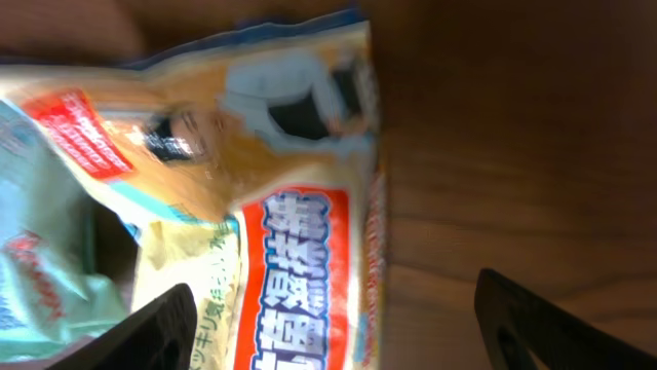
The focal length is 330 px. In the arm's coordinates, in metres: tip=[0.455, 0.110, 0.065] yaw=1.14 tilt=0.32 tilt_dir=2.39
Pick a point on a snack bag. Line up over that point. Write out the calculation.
Snack bag: at (216, 138)
Spot straight below the gripper: (317, 270)
Gap right in the picture ~ -0.034 m
Gap up in the picture ~ 0.047 m
Picture right, in the arm's axes = (cos(yaw), sin(yaw)) = (cos(1.14), sin(1.14)) = (0.418, 0.909)
Picture up, in the arm's axes = (-sin(yaw), cos(yaw)) = (-0.909, 0.418)
Move = gap right * picture right + gap up * picture up = -0.034 * (0.418, 0.909) + 0.047 * (-0.909, 0.418) = (-0.057, -0.011) m
New position = tip + move = (0.455, 0.110) + (-0.057, -0.011) = (0.398, 0.099) m
Distance to move = sqrt((-0.057)**2 + (-0.011)**2) = 0.058 m
Lined up to begin with (within 0.02 m)? 0.058 >= 0.02, so no
